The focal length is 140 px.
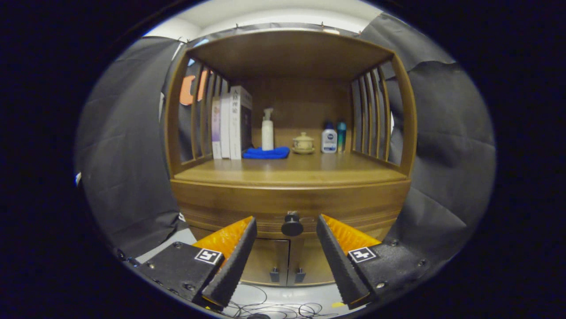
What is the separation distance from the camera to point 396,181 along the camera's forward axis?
232 mm

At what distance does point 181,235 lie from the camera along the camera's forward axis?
2.308ft

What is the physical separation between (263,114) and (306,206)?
455 millimetres

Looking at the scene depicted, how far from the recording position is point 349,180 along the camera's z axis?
238mm

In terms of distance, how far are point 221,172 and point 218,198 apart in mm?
74

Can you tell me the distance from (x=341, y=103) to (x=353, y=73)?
169 mm

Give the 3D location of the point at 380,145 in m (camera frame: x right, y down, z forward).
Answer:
(0.286, -0.058, 0.365)

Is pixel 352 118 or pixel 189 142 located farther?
pixel 189 142

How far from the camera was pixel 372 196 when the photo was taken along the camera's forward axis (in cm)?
23.0

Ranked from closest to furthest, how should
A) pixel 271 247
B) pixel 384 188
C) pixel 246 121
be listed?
pixel 384 188
pixel 271 247
pixel 246 121

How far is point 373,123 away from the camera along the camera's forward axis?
385 millimetres

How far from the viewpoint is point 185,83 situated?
2.262ft

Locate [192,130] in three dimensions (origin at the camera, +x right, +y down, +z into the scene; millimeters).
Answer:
(-254, -95, 310)

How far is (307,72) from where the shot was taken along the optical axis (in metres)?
0.44

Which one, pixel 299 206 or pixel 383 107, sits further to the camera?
pixel 383 107

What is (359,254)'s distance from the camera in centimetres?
6.3

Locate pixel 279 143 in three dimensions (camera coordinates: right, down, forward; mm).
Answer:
(-31, -84, 572)

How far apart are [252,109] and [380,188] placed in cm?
54.2

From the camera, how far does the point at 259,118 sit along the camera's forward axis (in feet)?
1.80

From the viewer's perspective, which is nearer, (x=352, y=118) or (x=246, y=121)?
(x=246, y=121)

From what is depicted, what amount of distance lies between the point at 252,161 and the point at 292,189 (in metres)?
0.21

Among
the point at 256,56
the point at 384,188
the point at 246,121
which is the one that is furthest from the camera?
the point at 246,121

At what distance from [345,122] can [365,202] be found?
0.42 m
